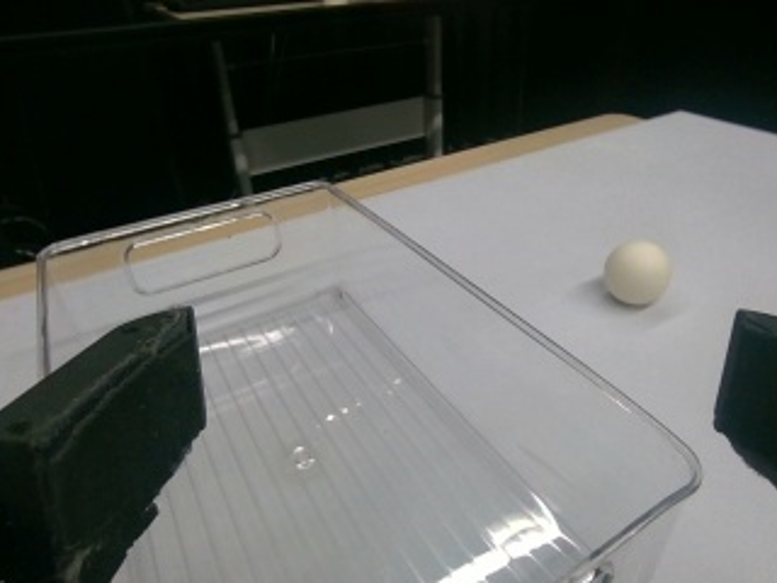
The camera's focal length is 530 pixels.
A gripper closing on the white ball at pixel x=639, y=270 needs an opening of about 38 mm.
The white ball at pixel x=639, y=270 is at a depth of 317 mm.
